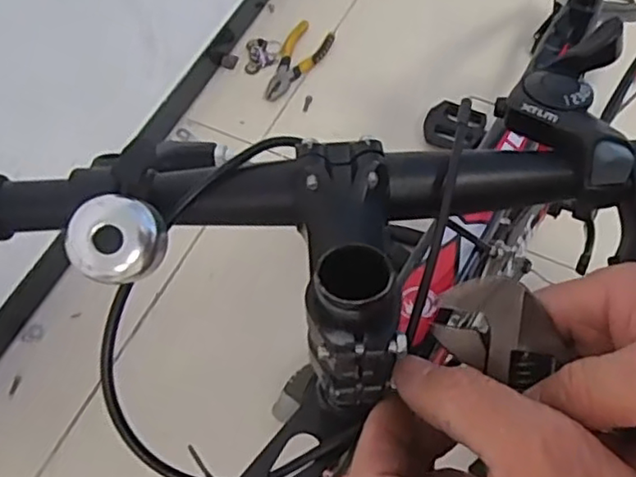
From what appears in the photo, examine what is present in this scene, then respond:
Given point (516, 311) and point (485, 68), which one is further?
point (485, 68)

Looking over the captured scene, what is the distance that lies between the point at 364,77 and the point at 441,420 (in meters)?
0.842

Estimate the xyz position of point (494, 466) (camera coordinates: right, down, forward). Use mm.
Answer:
(57, 74, 206)

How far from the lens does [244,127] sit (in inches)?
37.33

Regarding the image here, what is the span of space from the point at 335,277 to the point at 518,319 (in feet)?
0.269

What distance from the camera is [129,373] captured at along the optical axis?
80.5 cm

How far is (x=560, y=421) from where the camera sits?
0.205 metres

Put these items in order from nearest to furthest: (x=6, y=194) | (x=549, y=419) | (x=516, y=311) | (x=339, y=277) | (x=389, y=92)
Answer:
(x=549, y=419) → (x=339, y=277) → (x=516, y=311) → (x=6, y=194) → (x=389, y=92)

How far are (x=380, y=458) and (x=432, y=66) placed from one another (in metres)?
0.879

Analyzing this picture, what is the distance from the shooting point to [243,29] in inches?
41.22

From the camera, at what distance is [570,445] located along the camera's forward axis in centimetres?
19.9

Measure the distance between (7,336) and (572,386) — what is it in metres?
0.746

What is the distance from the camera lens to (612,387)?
211mm

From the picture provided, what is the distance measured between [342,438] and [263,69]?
795mm

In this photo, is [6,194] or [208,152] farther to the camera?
[208,152]

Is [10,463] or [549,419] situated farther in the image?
[10,463]

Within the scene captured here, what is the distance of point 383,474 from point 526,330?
0.278 feet

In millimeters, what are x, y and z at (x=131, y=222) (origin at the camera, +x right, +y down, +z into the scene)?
(-68, -6, 253)

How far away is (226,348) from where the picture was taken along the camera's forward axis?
84.4 centimetres

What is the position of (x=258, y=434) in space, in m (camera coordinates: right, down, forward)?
(-0.071, 0.241, 0.819)

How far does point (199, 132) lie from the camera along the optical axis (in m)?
0.946

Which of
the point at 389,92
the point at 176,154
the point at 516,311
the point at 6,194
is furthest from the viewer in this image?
the point at 389,92

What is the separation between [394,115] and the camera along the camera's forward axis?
96.1 cm
